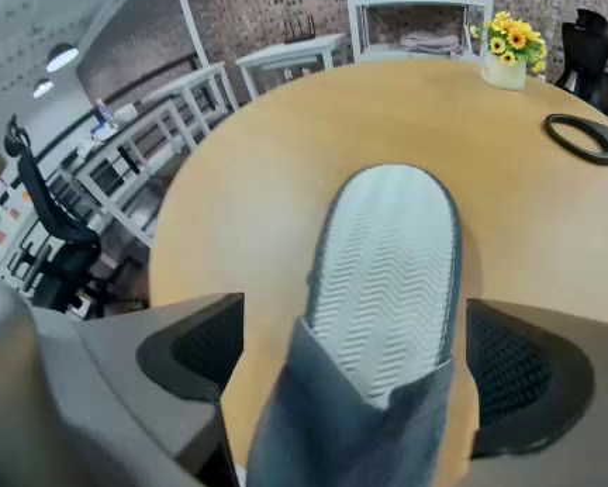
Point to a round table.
(262, 168)
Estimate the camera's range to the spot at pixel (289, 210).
Seen from the camera, the spot at pixel (289, 210) lies at a depth of 24.3 cm.
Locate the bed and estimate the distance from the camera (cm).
I don't see the bed anywhere in the frame.
